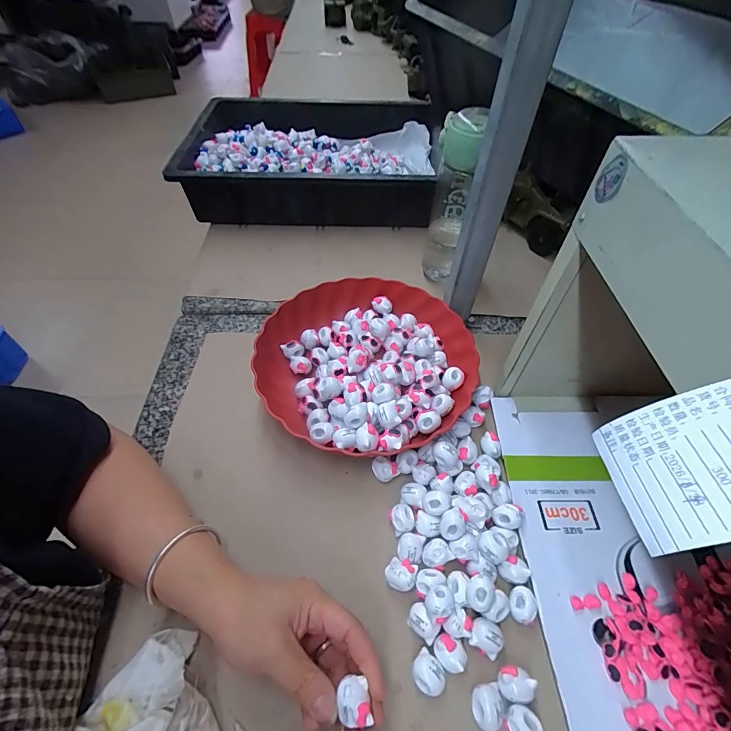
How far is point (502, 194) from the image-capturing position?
37.0cm

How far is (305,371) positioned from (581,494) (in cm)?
31.6

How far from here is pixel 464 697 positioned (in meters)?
0.29

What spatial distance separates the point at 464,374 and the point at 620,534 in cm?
20.7

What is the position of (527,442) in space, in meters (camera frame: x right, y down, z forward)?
(0.168, 0.080, 0.403)

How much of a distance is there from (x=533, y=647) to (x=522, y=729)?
0.05 m

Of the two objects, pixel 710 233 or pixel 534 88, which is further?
pixel 534 88

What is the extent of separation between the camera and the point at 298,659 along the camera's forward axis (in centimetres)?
25.1

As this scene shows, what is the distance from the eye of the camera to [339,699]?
0.818ft

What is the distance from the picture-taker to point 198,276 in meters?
0.56

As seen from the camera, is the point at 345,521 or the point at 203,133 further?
the point at 203,133

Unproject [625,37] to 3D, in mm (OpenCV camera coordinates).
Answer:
(442, -560, 662)

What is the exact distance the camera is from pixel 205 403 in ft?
1.47

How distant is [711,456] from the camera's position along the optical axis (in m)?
0.14

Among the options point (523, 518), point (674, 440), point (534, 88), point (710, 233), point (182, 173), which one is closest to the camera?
point (674, 440)

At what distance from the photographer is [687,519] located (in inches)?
5.30

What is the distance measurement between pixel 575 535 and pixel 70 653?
15.77 inches

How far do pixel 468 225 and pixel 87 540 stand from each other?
1.455 ft

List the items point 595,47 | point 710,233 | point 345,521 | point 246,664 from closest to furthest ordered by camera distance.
point 710,233 → point 246,664 → point 345,521 → point 595,47

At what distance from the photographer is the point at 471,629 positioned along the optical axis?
304 mm

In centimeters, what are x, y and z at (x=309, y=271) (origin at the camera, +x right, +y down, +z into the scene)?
(-8.9, -14.8, 61.4)

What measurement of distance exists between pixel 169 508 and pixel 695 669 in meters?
0.42

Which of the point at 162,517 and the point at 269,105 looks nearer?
the point at 162,517
